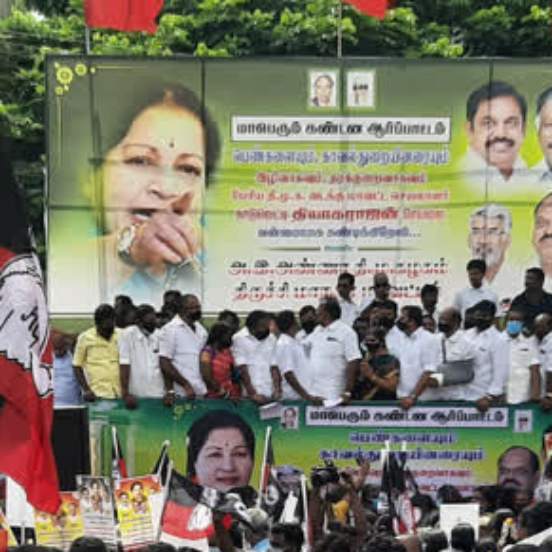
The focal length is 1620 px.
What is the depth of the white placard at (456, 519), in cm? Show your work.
Edges: (438, 519), (480, 519)
Actual size ≈ 28.9 cm
Size in pixels = 480 − 438 = 42 px
Distance from the camera = focal length × actual size / size in pixels = 1620 × 28.9 / 42 = 1114.7 cm
